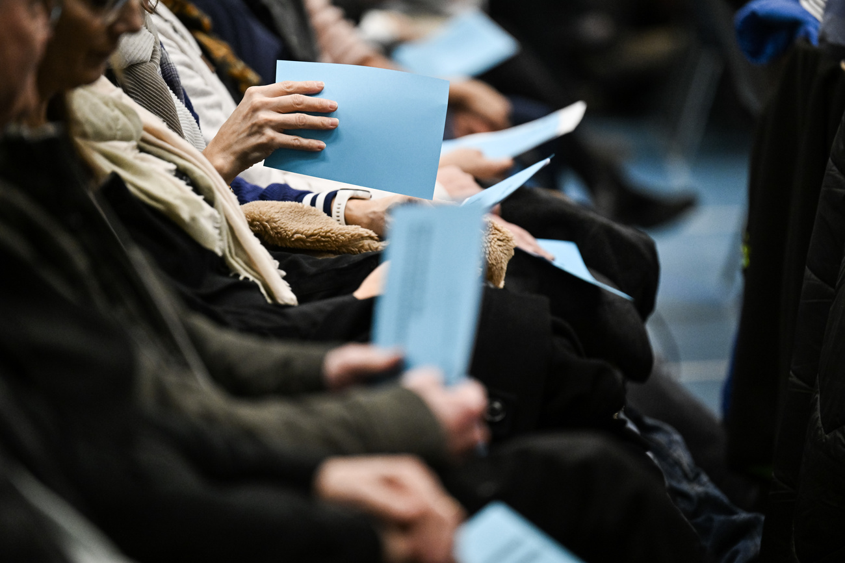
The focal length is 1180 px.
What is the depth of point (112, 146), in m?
1.346
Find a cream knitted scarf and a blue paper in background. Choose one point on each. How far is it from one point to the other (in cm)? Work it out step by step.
Cream knitted scarf: at (161, 189), depth ≈ 136.3 cm
Blue paper in background: at (372, 128), depth ≈ 148.3 cm
Difference across the image ≈ 25.3 cm
Depth difference = 148.3 - 136.3 = 12.0 cm
Distance = sqrt(difference across the image^2 + depth difference^2) = sqrt(25.3^2 + 12.0^2) = 28.0 cm
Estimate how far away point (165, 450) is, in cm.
105.4
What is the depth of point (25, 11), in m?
1.080
